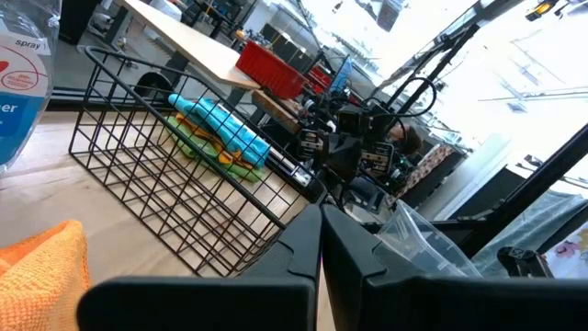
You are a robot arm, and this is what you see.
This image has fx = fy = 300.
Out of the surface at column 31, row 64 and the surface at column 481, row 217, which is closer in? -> the surface at column 31, row 64
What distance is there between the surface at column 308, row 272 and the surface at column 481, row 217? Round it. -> 78 centimetres
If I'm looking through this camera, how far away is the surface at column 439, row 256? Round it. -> 46 centimetres
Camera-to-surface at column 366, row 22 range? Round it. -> 492 centimetres
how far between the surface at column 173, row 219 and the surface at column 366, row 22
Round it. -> 536 centimetres
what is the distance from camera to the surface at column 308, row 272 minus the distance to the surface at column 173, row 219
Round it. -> -30 centimetres
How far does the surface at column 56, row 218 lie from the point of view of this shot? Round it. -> 27 centimetres
